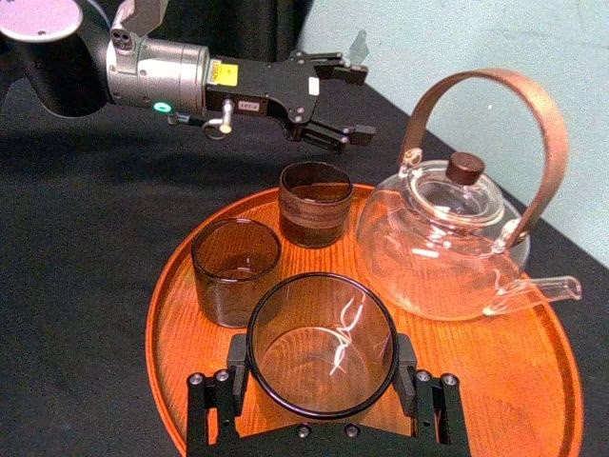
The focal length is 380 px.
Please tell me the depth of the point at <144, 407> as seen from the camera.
Looks like 24.6 centimeters.
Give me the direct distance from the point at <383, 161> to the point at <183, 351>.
About 36.3 centimeters.
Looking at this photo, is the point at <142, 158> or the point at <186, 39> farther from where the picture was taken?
The point at <186, 39>.
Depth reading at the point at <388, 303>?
Approximately 32.8 centimeters.
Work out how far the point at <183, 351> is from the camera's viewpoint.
I'd say 27.5 centimeters.
